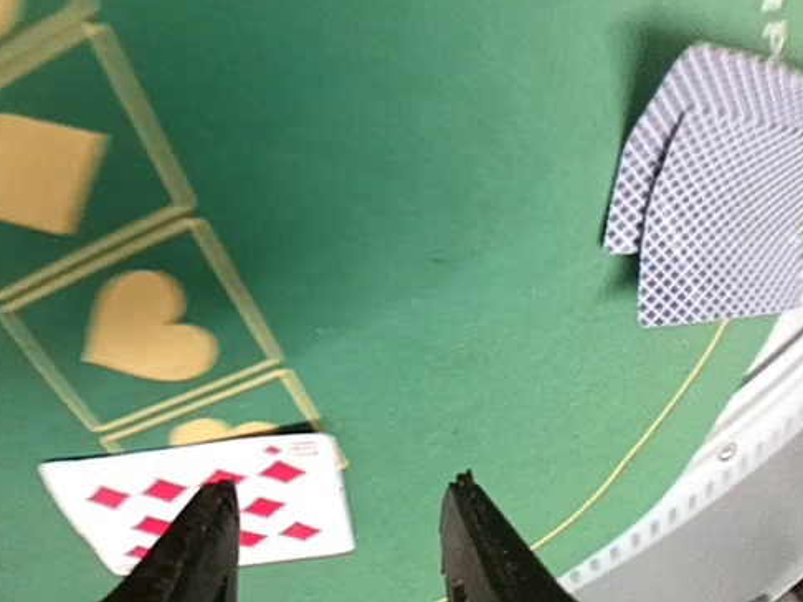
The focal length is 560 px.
In the image from the wrist camera, what shift lines the gripper up on the card located at (118,500) (metres)?
Answer:
0.066 left / 0.049 down
gripper pushed 0.018 meters where it points... still short of the card located at (118,500)?
Answer:
Yep
